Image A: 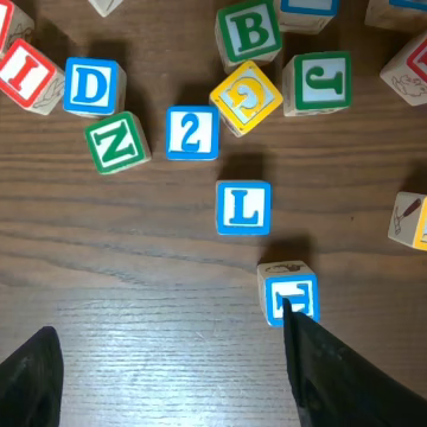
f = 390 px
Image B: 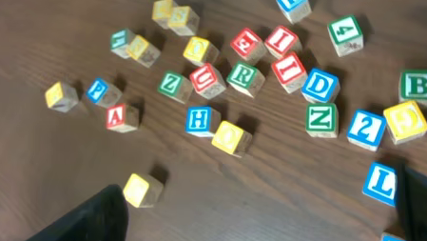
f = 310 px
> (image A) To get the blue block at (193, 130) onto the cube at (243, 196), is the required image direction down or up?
down
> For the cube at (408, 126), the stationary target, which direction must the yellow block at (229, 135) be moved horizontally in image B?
right
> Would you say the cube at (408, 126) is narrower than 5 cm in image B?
yes
